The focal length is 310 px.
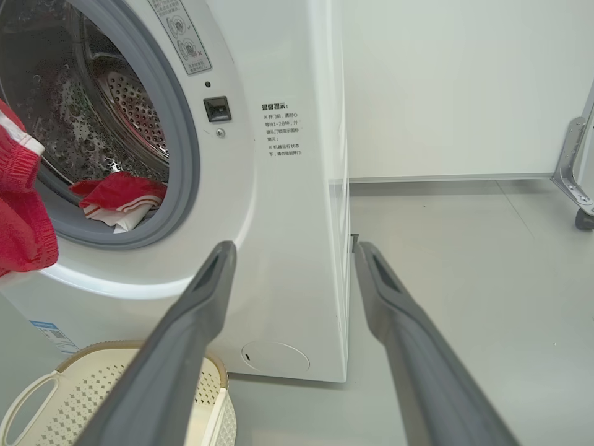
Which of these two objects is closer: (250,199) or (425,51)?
(250,199)

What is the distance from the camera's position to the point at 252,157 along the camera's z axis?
10.22 inches

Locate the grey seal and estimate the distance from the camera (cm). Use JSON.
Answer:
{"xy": [179, 155], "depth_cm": 27.7}

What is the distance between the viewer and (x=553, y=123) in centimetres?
70.8

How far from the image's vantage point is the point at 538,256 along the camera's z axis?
655 mm

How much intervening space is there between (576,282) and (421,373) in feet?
2.411

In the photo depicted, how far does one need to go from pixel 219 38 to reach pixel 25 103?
36.1 cm

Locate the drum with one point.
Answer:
(72, 123)

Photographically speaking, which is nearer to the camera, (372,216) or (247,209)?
(247,209)

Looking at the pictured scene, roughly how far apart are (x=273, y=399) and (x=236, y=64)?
1.508 ft

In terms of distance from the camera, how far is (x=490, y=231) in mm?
737

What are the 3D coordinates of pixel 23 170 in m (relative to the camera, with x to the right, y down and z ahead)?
(-0.212, -0.041, 0.221)

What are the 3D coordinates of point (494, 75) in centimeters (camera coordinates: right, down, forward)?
(42.7, -31.9, 66.7)

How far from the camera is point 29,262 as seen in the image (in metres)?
0.251

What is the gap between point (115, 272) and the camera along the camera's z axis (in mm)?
399

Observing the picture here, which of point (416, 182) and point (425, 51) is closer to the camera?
point (425, 51)

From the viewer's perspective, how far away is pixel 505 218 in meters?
0.769

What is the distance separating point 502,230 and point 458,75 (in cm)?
37.0

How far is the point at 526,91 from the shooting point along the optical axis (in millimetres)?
676
